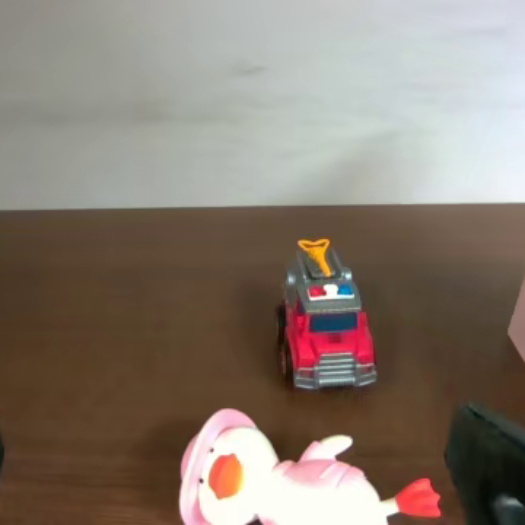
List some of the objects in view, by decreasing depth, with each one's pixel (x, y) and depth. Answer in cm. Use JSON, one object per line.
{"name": "red toy fire truck", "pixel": [324, 337], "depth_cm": 32.6}
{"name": "white and pink plush duck", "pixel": [232, 474], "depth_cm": 22.9}

